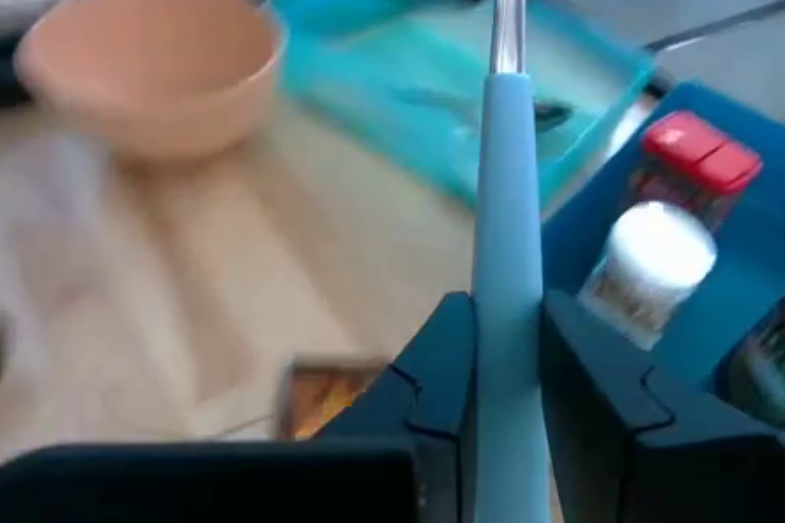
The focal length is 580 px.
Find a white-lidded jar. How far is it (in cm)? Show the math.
Pixel: (660, 255)
Endpoints: (608, 237), (687, 297)
Apparent span = √((687 - 608)² + (297 - 237)²) = 99 px
Real span ≈ 4.2 cm
Distance from the camera = focal length × real span / apparent span = 580 × 4.2 / 99 = 24.6 cm
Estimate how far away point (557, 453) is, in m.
0.088
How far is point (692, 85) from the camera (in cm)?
42.2
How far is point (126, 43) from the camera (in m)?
0.400
